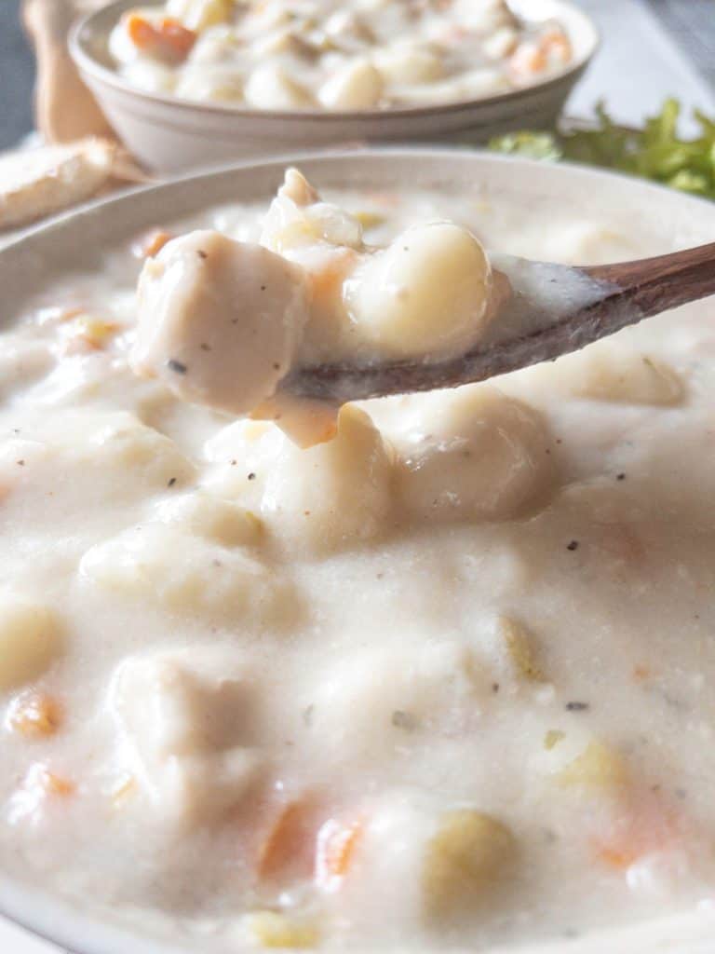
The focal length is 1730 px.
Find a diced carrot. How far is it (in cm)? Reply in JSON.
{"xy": [637, 832], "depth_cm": 22.8}
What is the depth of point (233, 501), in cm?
27.3
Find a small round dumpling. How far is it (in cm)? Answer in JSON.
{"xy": [188, 577], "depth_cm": 25.4}
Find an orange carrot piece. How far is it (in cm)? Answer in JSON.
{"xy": [288, 842], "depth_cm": 22.7}
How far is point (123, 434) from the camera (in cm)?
28.2
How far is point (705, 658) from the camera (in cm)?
24.8
